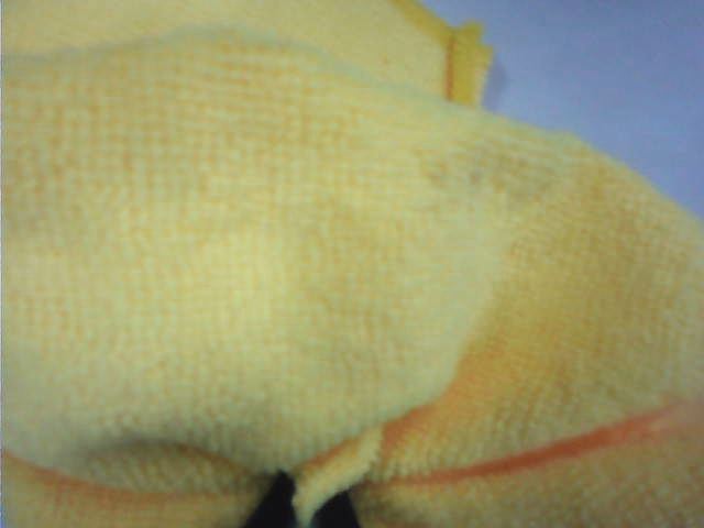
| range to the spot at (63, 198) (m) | 0.077 |
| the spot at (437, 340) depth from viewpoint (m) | 0.094 |
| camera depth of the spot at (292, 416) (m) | 0.083 |
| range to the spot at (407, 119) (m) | 0.091 |
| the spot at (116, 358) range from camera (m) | 0.077 |
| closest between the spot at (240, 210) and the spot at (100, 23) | spot at (240, 210) |
